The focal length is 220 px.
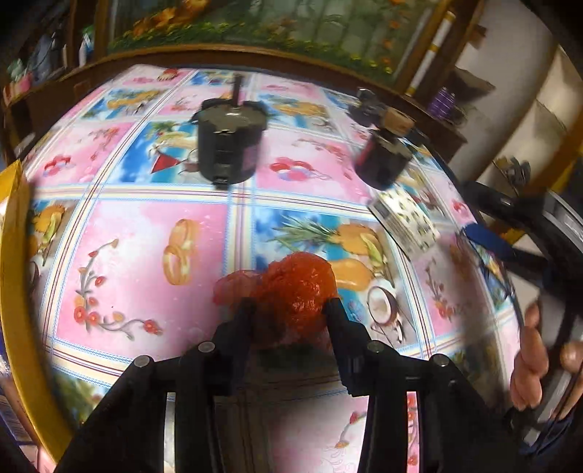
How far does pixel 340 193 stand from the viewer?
0.226 meters

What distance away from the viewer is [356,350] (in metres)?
0.077

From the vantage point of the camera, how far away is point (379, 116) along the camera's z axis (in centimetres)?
37.3

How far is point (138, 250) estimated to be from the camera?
0.135m

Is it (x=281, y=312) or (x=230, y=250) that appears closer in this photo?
(x=281, y=312)

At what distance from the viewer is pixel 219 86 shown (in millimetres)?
329

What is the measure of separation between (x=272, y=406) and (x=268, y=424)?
12mm

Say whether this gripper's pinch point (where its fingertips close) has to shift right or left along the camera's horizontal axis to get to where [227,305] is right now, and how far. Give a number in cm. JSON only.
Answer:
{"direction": "left", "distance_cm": 3.8}

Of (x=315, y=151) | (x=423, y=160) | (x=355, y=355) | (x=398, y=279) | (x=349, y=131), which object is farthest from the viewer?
(x=423, y=160)

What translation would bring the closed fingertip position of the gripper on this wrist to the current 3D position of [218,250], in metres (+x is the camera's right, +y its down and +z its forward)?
(-0.051, -0.031, 0.023)

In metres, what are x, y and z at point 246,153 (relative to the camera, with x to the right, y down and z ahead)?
(-0.037, -0.075, 0.170)

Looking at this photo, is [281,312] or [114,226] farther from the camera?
[114,226]

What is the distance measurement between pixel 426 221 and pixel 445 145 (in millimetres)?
1500

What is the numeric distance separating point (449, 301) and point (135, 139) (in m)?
0.397

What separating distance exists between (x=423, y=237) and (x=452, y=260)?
0.286 ft

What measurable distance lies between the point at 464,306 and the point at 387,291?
12.0cm

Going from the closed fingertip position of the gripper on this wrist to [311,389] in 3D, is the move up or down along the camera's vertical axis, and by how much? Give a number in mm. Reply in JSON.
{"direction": "down", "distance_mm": 54}

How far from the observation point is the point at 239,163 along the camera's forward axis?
0.570 feet

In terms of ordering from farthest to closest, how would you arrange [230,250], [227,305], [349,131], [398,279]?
1. [349,131]
2. [398,279]
3. [230,250]
4. [227,305]

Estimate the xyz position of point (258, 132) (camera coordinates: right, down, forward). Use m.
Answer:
(-0.027, -0.091, 0.163)

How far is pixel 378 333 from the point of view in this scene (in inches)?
5.90

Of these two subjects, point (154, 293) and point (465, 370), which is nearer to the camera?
point (154, 293)

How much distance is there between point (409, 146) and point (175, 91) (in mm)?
469

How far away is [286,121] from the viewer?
0.953 ft

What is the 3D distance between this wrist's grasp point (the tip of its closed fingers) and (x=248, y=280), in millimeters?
29

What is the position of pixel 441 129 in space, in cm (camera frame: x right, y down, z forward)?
(97.7, -75.1, 106.6)

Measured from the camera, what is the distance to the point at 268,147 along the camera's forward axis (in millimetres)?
239
